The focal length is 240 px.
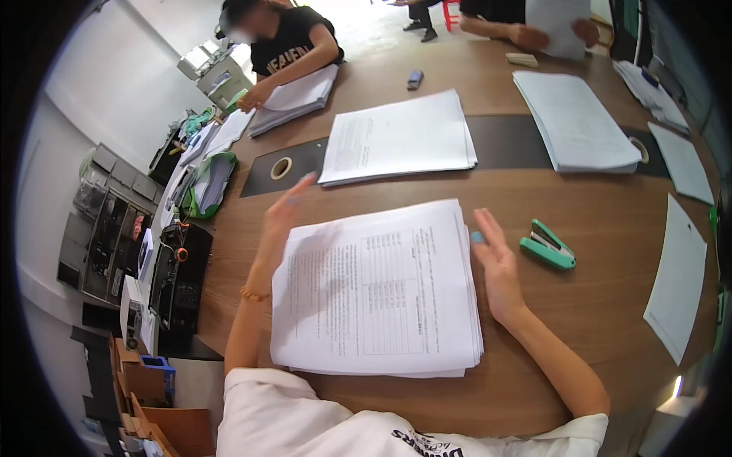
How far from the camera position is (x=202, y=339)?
1.477ft

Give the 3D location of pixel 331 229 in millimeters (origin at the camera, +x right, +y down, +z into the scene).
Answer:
(-71, -3, 376)

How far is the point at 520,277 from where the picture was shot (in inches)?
10.91

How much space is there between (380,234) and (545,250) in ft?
0.795

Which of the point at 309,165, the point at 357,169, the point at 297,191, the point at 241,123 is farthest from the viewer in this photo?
the point at 241,123

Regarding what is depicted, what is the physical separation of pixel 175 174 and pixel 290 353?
1.479 meters

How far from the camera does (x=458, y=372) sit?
24.4cm

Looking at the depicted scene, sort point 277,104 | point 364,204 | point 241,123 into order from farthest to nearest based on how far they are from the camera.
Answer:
1. point 241,123
2. point 277,104
3. point 364,204

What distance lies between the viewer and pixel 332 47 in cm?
59.4

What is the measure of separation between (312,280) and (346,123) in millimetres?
380

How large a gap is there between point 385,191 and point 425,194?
0.244 feet

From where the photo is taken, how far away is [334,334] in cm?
29.7

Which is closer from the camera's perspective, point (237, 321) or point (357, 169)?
point (237, 321)

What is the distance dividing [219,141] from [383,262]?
100.7 cm

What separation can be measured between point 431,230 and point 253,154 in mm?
652

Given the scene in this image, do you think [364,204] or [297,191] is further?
[364,204]

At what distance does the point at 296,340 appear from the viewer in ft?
1.026

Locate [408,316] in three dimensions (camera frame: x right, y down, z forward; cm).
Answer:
(4.0, 10.4, 27.4)

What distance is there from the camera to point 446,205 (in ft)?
1.043

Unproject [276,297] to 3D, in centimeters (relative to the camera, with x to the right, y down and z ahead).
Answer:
(-16.7, 11.1, 36.0)

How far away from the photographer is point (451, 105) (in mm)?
432

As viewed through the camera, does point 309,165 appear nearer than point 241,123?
Yes

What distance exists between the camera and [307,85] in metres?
0.641
